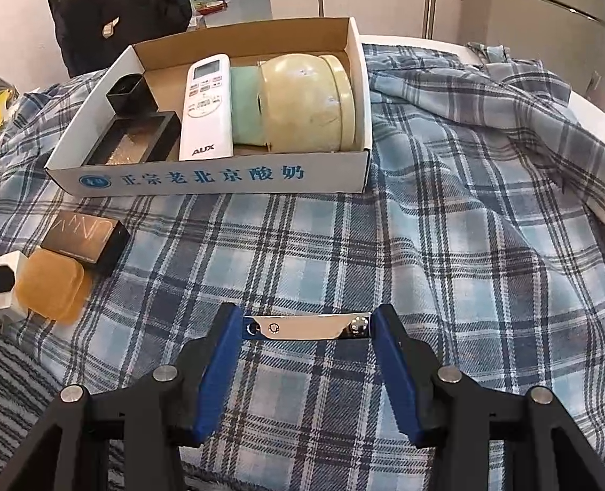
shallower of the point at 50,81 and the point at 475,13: point at 475,13
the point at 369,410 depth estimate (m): 0.135
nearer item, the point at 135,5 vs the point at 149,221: point at 149,221
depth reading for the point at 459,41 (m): 1.193
